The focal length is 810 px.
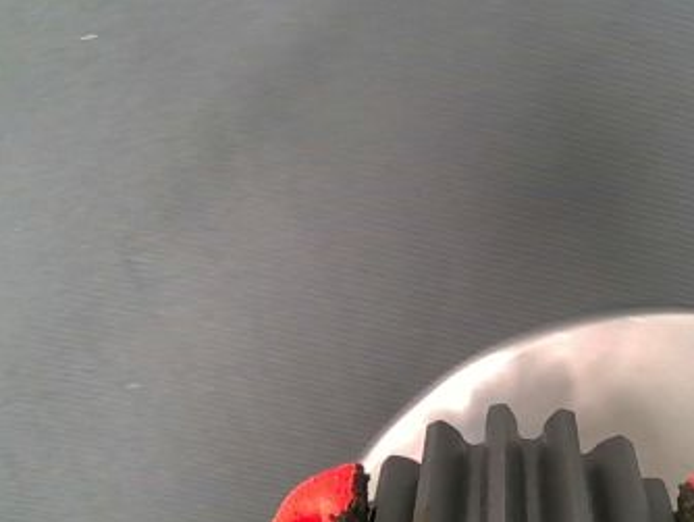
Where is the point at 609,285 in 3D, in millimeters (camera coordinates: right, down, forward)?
(46, 4, 138)

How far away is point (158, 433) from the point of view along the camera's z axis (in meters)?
0.145

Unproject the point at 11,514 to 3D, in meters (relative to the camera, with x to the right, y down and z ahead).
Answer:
(-0.059, 0.045, 0.147)

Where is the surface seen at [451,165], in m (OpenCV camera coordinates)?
(0.018, -0.016, 0.137)

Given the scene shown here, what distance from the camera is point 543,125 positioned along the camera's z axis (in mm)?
136

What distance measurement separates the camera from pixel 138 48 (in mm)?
138

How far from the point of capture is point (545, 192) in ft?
0.449

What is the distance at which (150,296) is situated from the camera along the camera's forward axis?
0.142 m

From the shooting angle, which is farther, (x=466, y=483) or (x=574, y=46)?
(x=574, y=46)

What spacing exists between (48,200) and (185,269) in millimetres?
25

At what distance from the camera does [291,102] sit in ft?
0.451

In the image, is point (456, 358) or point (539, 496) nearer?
point (539, 496)

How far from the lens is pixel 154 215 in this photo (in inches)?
5.53

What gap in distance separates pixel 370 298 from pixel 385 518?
0.181 ft

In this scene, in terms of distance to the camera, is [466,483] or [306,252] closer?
[466,483]

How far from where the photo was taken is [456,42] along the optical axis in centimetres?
13.5

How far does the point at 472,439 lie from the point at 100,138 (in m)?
0.080

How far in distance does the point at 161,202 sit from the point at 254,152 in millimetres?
18

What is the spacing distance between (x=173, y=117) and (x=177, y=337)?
1.46 inches

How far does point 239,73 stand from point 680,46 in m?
0.074

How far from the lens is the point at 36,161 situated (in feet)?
0.461
